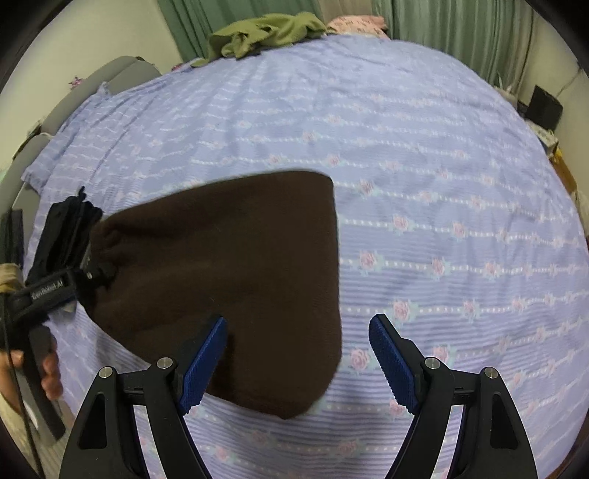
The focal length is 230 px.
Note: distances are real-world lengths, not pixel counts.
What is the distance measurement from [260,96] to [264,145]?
204 mm

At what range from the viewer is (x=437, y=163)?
281 mm

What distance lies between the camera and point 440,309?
0.20 meters

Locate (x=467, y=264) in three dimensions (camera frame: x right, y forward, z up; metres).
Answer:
(0.199, 0.214, -0.013)

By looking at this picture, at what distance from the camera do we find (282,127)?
0.35 metres

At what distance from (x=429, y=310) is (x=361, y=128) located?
0.971ft

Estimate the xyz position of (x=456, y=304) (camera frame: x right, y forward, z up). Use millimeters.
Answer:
(170, 198, -55)

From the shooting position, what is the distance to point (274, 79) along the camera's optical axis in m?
0.46

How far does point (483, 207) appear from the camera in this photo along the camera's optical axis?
0.24m

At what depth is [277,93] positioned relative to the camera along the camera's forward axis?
418mm

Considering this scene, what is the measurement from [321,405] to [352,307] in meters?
0.10

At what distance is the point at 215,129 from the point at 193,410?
1.542ft

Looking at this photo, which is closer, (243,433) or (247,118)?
(243,433)

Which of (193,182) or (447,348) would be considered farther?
(193,182)

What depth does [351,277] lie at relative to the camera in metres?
0.23

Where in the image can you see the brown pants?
(228, 265)

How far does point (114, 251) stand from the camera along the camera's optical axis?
18.4cm

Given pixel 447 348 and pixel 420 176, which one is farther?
pixel 420 176
